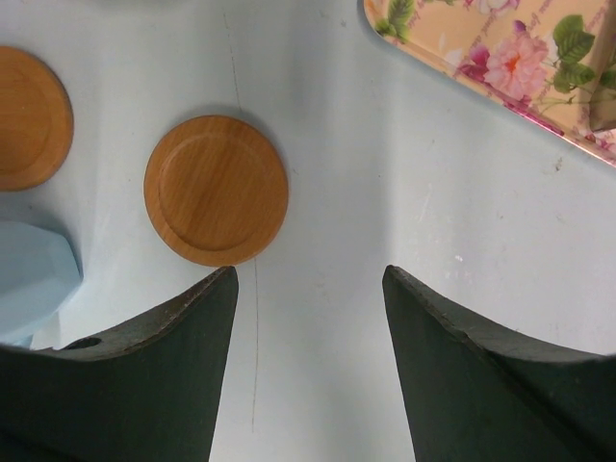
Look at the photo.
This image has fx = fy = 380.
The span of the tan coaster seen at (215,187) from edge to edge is 9 cm.
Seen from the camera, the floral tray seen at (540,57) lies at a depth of 19 cm.
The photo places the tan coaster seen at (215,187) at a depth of 22 cm.
